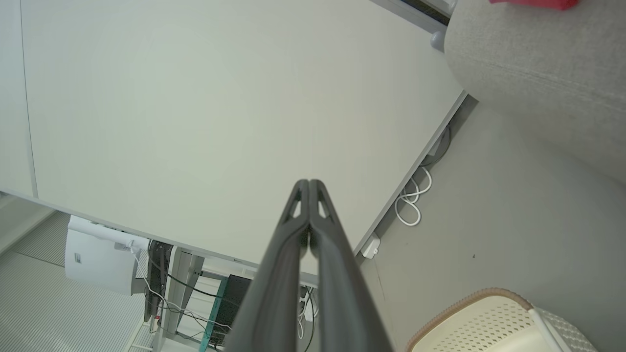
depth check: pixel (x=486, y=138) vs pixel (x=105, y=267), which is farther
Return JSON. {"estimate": "pixel (x=105, y=267)"}
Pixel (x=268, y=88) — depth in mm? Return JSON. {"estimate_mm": 646}
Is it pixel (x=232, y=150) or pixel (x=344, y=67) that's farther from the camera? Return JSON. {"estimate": "pixel (x=232, y=150)"}
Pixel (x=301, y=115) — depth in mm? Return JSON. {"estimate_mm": 685}
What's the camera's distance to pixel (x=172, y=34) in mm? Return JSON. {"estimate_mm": 573}
